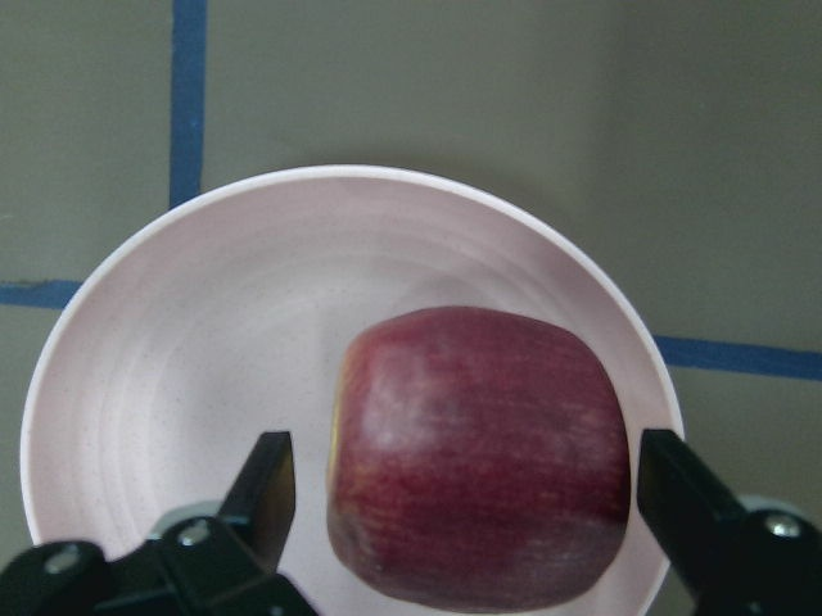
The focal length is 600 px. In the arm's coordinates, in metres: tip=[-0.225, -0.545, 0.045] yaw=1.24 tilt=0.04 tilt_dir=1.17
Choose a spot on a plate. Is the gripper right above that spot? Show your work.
Plate: pixel (203, 339)
Going straight down, the gripper lands at: (464, 451)
Error right in the picture ≈ -0.078 m
Error up in the picture ≈ 0.024 m
Picture right, in the arm's axes = (cos(yaw), sin(yaw)) = (cos(1.24), sin(1.24)) = (0.325, 0.946)
Picture up, in the arm's axes = (-sin(yaw), cos(yaw)) = (-0.946, 0.325)
Move = error right · picture right + error up · picture up = -0.078 · (0.325, 0.946) + 0.024 · (-0.946, 0.325) = (-0.048, -0.066) m
Target = tip + move = (-0.225, -0.545) + (-0.048, -0.066) = (-0.273, -0.611) m
Length of the move = √((-0.048)² + (-0.066)²) = 0.082 m
Lined up (within 0.02 m)? 0.082 ≥ 0.02, so no
